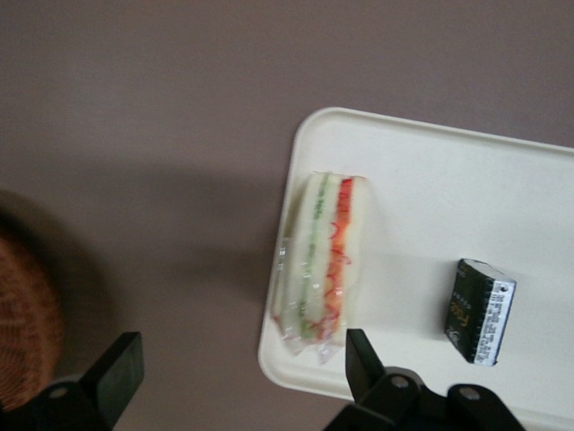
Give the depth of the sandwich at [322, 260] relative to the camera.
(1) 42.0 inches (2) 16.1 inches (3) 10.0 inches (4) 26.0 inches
3
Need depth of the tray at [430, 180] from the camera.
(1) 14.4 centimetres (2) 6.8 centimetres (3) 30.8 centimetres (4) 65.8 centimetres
3
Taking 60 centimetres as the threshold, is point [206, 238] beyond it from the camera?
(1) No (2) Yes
1
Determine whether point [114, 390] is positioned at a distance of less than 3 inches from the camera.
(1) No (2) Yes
1
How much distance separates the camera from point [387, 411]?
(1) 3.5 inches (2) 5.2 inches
1
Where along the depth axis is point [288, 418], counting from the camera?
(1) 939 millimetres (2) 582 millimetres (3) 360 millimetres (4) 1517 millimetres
3
